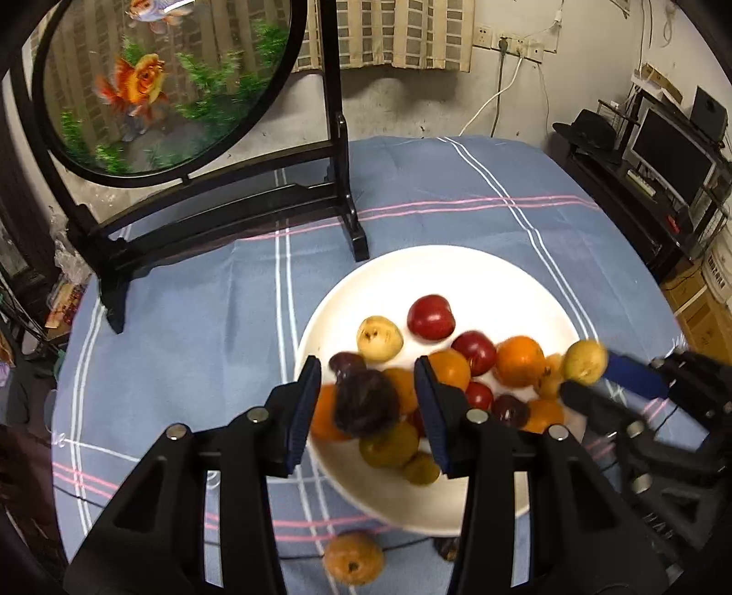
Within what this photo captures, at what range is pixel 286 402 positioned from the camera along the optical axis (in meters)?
0.09

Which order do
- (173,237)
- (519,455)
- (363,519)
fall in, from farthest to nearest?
(173,237) → (363,519) → (519,455)

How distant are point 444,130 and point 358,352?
3.256 ft

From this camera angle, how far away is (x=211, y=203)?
14.61 inches

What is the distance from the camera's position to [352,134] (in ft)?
2.90

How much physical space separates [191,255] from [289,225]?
0.14 meters

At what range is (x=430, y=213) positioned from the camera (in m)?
0.34

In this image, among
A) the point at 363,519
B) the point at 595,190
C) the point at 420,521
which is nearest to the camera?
the point at 420,521

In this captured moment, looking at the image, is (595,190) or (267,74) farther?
(595,190)

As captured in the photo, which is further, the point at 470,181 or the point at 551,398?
the point at 470,181

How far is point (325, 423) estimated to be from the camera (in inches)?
6.73

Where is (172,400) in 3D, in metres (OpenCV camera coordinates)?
(-0.189, 0.107, 0.211)

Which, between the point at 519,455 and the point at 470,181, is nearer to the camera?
the point at 519,455

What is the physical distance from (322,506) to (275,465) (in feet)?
0.51

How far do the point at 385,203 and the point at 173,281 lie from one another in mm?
294

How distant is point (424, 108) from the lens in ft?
2.71

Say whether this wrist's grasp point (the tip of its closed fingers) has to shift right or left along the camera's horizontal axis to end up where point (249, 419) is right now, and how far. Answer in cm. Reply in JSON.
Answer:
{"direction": "left", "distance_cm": 3.5}

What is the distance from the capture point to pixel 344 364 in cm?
21.0

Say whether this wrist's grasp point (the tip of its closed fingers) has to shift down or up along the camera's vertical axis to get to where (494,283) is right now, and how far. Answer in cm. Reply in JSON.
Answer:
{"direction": "up", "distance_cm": 4.2}

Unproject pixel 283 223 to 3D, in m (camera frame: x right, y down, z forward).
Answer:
(-0.108, -0.088, 0.353)

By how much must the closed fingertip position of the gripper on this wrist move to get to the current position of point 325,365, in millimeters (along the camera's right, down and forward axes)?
(-32, 26, 94)

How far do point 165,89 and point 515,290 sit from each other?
1.296ft

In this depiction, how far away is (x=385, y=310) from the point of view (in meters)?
0.26

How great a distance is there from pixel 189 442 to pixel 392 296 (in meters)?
0.22

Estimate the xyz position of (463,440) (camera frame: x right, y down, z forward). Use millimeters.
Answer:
(29, 44, 71)

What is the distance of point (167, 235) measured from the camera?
28.3cm

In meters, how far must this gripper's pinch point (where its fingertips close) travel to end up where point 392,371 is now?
0.07
